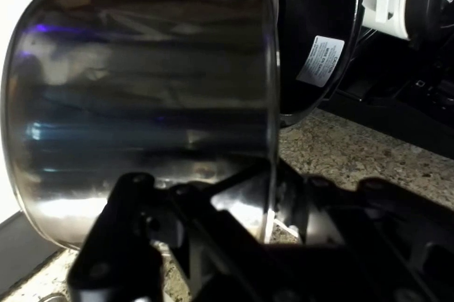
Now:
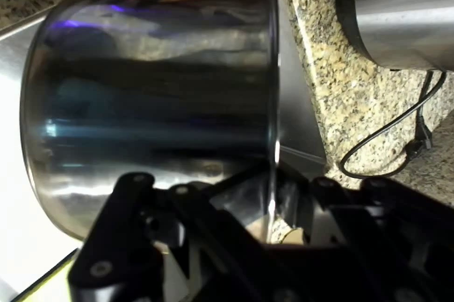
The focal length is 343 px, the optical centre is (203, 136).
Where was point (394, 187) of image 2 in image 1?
on the gripper
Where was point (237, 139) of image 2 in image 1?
moved
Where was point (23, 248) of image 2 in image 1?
out of view
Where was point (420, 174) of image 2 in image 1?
hidden
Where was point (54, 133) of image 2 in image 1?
moved
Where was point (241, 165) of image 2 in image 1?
moved
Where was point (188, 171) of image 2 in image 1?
moved
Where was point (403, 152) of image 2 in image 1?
hidden
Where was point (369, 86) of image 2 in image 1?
hidden
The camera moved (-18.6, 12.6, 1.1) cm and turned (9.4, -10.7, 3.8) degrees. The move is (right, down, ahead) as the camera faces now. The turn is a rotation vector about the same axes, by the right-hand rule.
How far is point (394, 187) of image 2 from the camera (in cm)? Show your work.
Same point in image 1: it moves with the camera, so can't triangulate
Depth by eye ≈ 12.8 cm
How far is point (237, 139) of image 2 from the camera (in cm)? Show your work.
Same point in image 1: it moved, so can't triangulate
Depth by eye ≈ 13.9 cm
